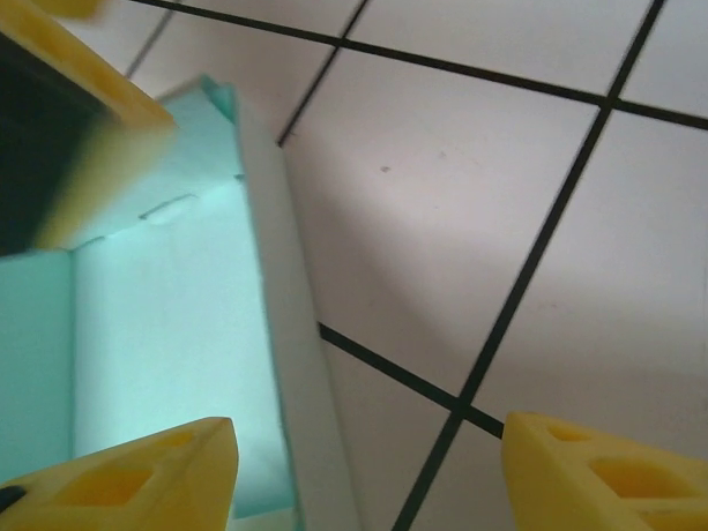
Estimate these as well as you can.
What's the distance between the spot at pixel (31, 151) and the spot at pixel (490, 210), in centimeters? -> ~11.3 cm
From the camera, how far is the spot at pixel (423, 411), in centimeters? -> ~12.5 cm
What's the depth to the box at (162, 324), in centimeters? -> ~16.4 cm
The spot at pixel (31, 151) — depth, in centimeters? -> ~7.4 cm
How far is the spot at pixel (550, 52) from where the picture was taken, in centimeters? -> ~14.7 cm
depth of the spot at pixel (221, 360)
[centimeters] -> ~15.1 cm
